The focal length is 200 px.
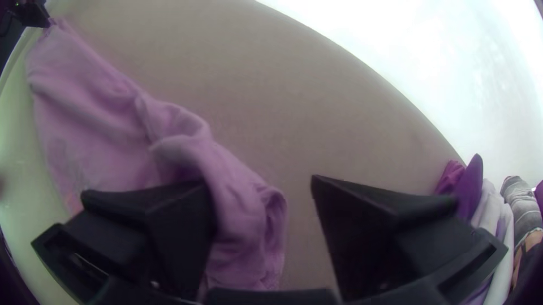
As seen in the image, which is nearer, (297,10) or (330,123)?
(330,123)

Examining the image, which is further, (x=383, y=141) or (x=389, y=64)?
(x=389, y=64)

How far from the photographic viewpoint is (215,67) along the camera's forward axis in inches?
6.29

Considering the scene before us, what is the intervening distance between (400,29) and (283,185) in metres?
0.294

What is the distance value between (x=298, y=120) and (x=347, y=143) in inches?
1.85

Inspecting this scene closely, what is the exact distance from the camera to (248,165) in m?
0.140

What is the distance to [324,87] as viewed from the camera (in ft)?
0.554

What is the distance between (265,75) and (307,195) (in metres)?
0.105

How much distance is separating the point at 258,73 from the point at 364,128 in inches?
4.20

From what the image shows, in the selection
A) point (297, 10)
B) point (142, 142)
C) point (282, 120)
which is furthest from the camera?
point (297, 10)

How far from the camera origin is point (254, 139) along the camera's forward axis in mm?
146

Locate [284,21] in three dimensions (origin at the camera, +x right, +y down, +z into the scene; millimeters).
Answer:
(13, -117, 188)

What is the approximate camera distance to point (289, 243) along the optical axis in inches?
4.97

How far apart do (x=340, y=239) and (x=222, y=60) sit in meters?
0.162

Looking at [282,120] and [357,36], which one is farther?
[357,36]

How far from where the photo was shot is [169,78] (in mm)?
151

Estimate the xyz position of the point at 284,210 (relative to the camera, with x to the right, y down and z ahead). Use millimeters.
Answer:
(8, 57, 128)

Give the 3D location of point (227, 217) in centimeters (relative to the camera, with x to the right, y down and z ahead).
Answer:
(-2.2, 4.5, 8.9)

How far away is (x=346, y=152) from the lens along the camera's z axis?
0.505 feet

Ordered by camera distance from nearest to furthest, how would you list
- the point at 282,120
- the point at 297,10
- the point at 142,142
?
the point at 142,142
the point at 282,120
the point at 297,10

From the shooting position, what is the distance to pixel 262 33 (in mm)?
178

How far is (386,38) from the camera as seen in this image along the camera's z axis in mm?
217

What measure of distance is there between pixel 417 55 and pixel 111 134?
1.258 ft
